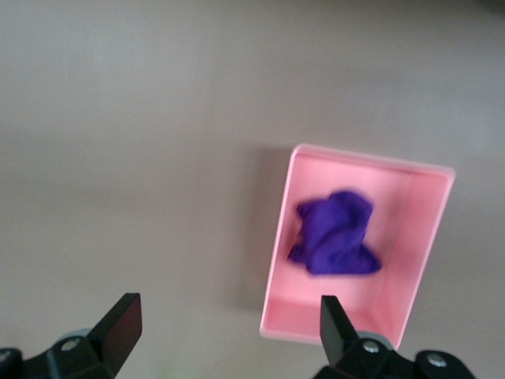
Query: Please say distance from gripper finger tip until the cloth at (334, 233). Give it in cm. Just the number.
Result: 39.1
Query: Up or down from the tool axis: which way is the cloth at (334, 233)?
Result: down
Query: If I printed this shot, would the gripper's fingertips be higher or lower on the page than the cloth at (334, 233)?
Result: lower
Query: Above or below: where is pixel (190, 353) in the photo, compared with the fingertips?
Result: below
